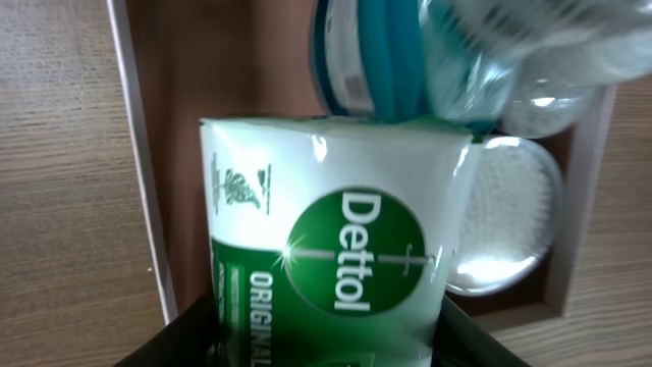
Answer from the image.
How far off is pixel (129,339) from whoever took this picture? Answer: 22.0 cm
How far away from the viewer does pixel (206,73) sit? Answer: 18.8 cm
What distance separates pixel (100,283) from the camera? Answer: 20.6 cm
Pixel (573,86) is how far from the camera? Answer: 11.2 cm
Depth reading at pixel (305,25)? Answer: 19.2 cm
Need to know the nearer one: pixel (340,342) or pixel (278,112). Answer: pixel (340,342)
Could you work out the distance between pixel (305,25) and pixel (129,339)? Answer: 23.2 cm
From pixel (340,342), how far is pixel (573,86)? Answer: 11.4 cm
